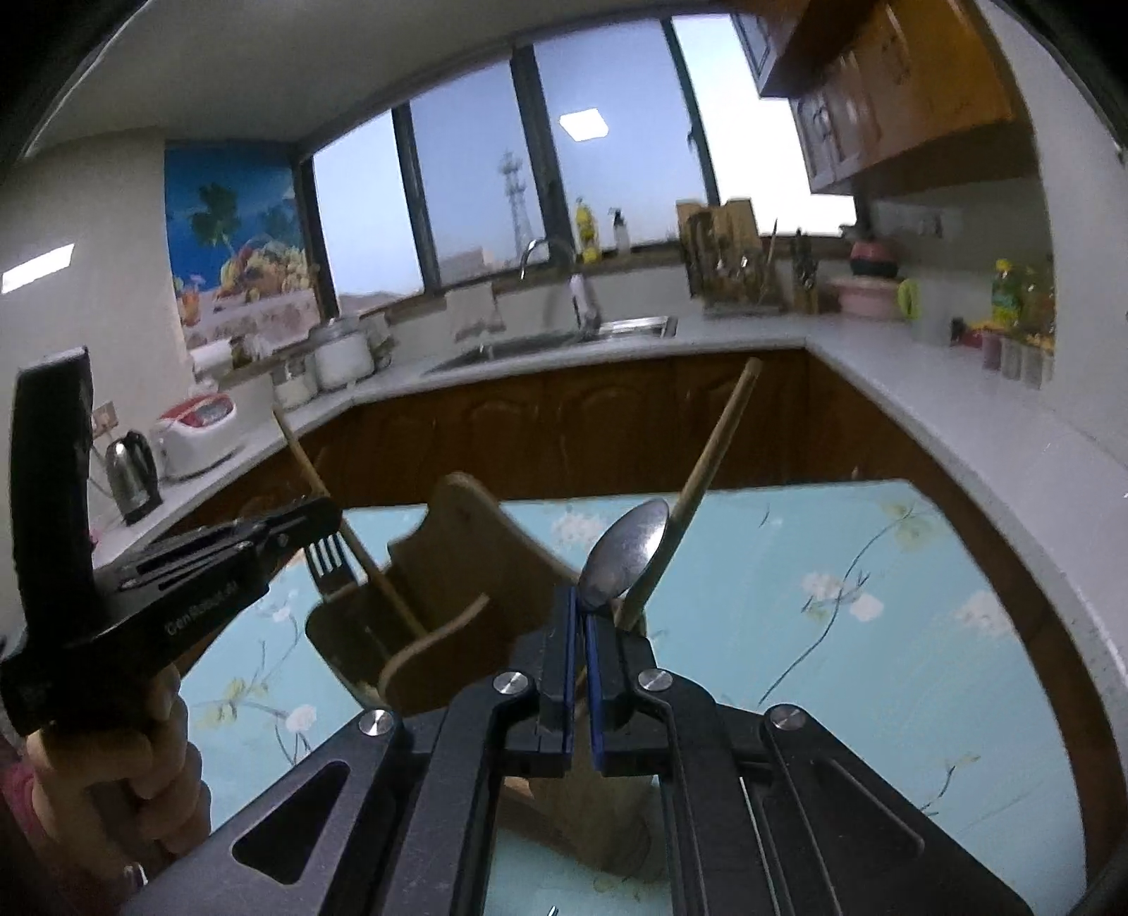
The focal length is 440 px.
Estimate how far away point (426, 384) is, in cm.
126.7
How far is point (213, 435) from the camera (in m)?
0.91
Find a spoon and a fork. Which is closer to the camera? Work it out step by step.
Spoon: pixel (624, 552), depth ≈ 11.0 cm
Fork: pixel (326, 554), depth ≈ 18.6 cm
Depths: 11.0 < 18.6
Answer: spoon
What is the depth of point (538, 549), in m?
0.16
